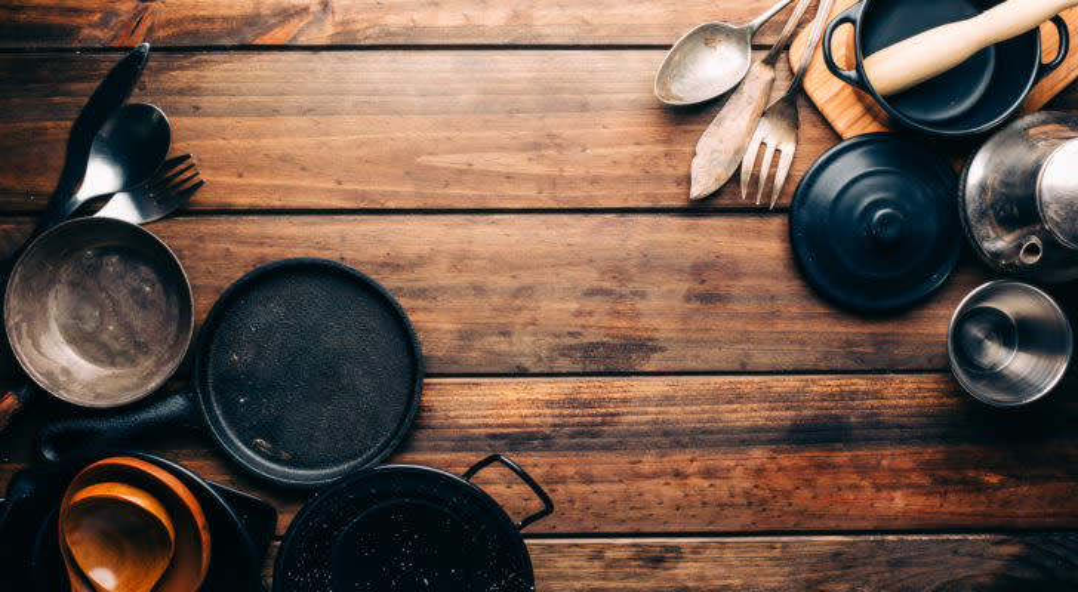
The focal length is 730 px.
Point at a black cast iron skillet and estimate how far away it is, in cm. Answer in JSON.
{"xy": [289, 378], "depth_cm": 47.4}
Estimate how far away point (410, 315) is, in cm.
47.7
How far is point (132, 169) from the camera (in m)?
0.462
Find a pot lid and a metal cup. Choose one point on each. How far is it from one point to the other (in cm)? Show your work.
Pot lid: at (875, 222), depth ≈ 45.4 cm
Metal cup: at (1009, 344), depth ≈ 48.4 cm
Offset in the image plane ≈ 12.8 cm
Depth offset = 48.4 − 45.4 = 3.0 cm
Straight-line distance = √(offset in the image plane² + depth offset²) = √(12.8² + 3.0²) = 13.1 cm
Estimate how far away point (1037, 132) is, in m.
0.450
